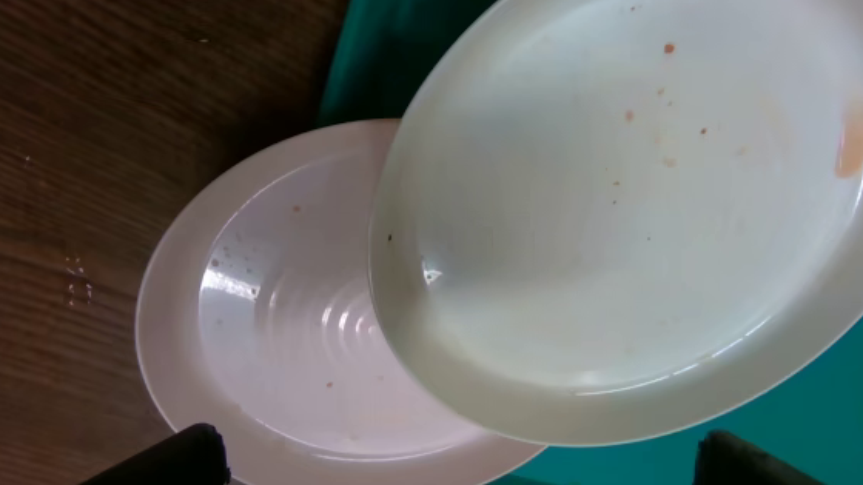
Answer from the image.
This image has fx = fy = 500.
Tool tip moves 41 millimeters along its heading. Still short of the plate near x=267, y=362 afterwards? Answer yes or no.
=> yes
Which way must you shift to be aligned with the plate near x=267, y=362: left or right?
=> left
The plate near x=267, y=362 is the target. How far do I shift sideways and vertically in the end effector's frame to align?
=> 78 millimeters left / 50 millimeters down
